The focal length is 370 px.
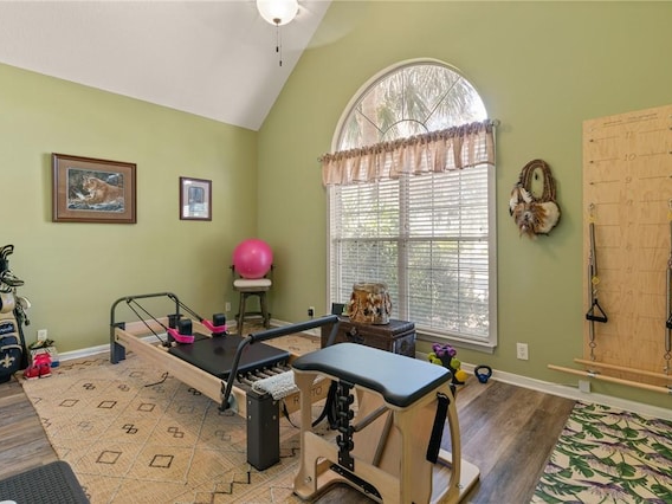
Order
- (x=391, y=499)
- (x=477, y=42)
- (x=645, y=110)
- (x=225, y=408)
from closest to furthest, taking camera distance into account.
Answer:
(x=391, y=499) < (x=225, y=408) < (x=645, y=110) < (x=477, y=42)

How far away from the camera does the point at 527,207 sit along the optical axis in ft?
9.55

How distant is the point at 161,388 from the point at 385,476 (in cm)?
221

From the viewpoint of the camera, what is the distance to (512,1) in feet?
10.0

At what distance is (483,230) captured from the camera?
327cm

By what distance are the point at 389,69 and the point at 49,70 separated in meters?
3.38

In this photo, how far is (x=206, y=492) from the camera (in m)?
1.77

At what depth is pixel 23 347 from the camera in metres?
3.23

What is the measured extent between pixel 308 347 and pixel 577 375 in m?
2.53

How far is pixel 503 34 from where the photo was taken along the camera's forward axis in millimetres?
3107

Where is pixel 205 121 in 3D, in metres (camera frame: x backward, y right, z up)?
(-4.77, -1.72, 1.72)

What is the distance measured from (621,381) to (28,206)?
519 centimetres

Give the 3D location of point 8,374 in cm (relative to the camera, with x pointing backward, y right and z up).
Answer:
(-308, -282, -106)

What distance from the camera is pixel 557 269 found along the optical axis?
2891 mm

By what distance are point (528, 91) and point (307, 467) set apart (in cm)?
312

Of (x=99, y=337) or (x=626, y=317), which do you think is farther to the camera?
(x=99, y=337)

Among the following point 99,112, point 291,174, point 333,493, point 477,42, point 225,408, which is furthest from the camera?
point 291,174

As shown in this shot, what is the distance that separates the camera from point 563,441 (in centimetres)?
222

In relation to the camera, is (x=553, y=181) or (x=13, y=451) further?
(x=553, y=181)

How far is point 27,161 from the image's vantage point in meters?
3.43

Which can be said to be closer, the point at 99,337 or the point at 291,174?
the point at 99,337

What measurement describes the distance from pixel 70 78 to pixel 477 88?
3.97 meters

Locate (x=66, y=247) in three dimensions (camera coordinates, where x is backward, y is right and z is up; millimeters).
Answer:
(-3679, -2758, 43)
